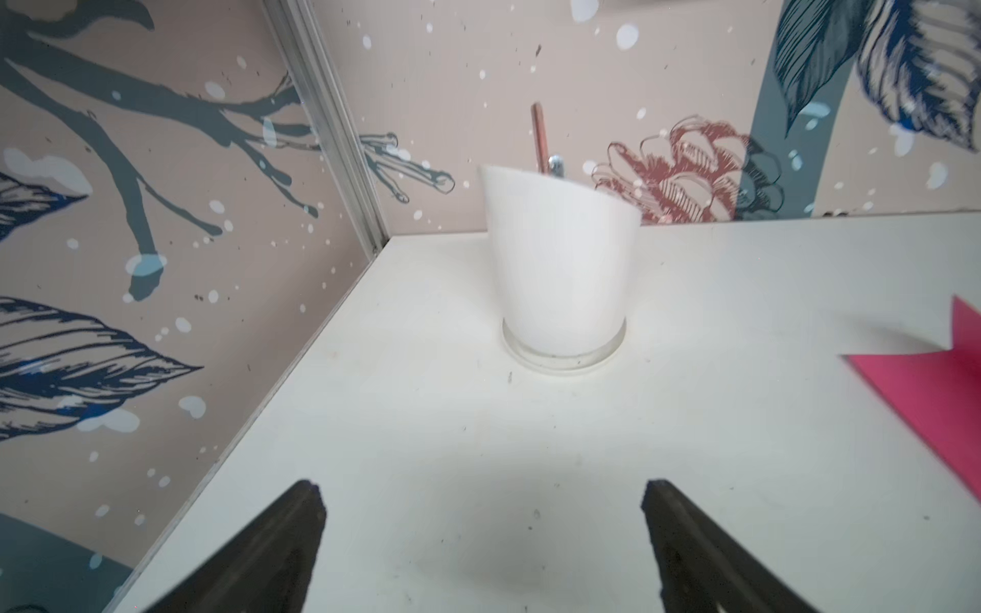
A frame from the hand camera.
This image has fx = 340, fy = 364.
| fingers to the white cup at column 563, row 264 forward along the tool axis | 148 millimetres. |
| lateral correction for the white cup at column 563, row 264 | Right. |
